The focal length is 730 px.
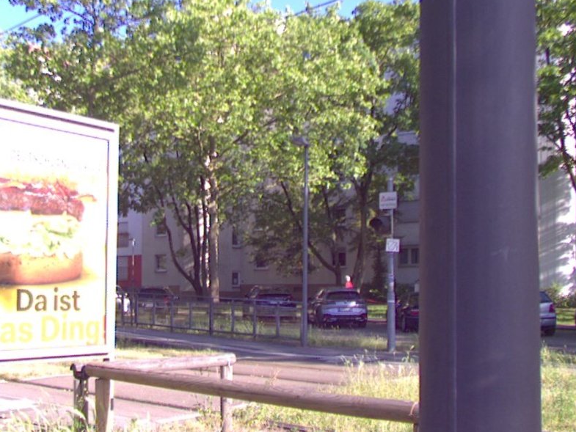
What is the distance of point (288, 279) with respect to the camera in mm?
51461

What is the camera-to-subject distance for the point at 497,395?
8529mm

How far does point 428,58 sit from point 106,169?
4441mm

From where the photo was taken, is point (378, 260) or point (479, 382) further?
point (378, 260)

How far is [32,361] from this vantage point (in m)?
5.48

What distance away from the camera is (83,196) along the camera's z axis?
5.96 m

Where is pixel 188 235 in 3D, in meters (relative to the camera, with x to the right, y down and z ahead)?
(-6.15, 1.20, 44.28)

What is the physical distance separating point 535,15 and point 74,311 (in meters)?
4.60

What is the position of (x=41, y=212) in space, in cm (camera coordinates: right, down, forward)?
(-195, -3, 563)

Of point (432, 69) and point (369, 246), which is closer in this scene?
point (432, 69)

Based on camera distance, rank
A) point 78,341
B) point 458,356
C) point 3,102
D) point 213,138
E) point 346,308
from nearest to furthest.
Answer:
1. point 3,102
2. point 78,341
3. point 458,356
4. point 346,308
5. point 213,138

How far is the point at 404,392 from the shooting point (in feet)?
29.1

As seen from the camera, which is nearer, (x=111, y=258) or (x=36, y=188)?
(x=36, y=188)

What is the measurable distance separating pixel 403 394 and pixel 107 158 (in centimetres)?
466

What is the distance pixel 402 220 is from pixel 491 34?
46.1 m

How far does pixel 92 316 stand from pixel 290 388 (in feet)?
14.6

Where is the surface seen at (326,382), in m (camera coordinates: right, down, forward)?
(0.55, 2.40, 10.79)

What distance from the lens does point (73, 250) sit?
5.82m

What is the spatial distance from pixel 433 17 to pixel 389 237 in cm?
4621

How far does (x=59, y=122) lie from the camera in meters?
5.77

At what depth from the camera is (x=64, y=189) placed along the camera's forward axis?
229 inches

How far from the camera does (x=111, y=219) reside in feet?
20.2

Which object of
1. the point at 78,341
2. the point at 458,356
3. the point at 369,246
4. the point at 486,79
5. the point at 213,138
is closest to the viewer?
the point at 486,79
